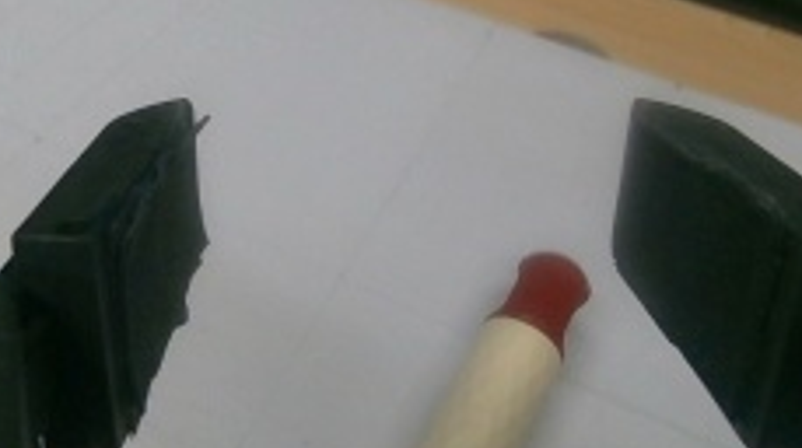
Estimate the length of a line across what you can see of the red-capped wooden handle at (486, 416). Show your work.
Actual size ~ 2.2 cm
Edges: (447, 395), (526, 439)
Size in the image = sqrt((526 - 447)**2 + (439 - 395)**2) = 90 px
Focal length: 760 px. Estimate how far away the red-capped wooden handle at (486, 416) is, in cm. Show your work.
Distance = focal length * actual size / size in the image = 760 * 2.2 / 90 = 18.6 cm
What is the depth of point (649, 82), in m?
0.313
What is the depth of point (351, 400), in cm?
20.9
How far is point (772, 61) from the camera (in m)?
0.358
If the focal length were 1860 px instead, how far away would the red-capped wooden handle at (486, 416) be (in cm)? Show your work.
Distance = focal length * actual size / size in the image = 1860 * 2.2 / 90 = 45.5 cm
